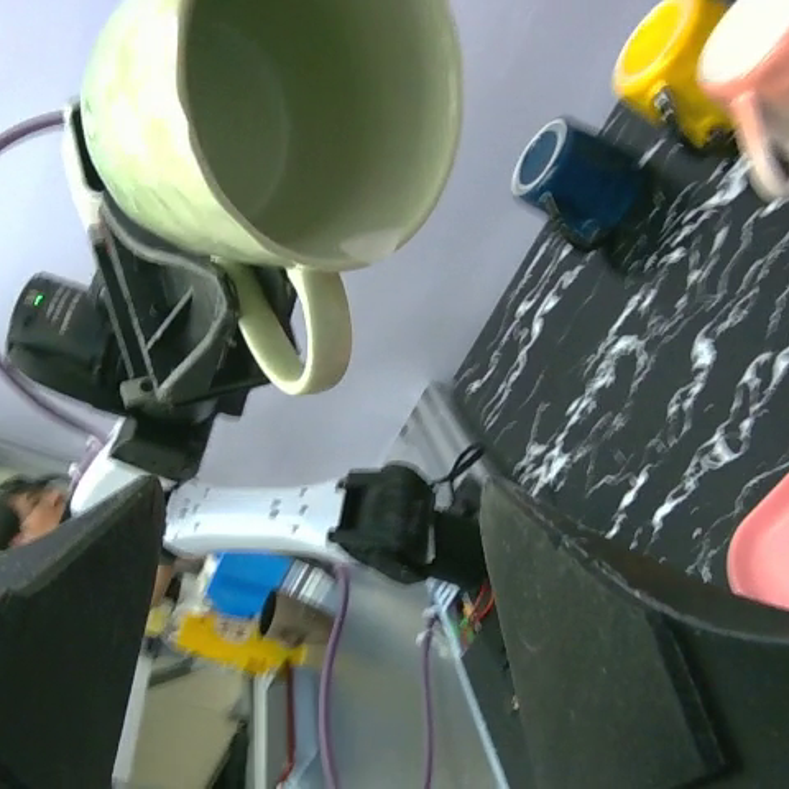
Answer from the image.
If I wanted my jaws lined up with the pink tray @ (788, 551), how far would I slide sideways (inches)? Reply in plain English.
Close to 9.8 inches to the right.
How far is the pink tray @ (788, 551) in front of your fingers, counting only the gripper's forward direction (inches)? Reply in plain English.
Around 3.0 inches to go.
